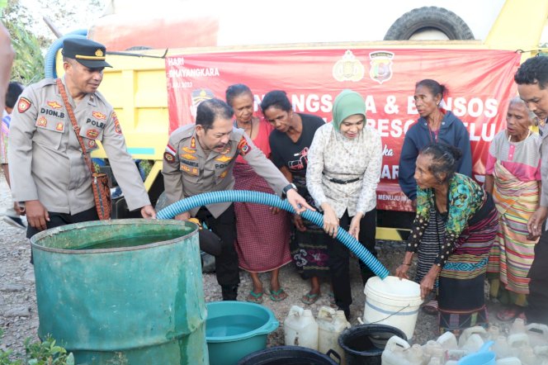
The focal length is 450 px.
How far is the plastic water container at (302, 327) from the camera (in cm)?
281.2
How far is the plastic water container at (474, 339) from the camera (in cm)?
262.5
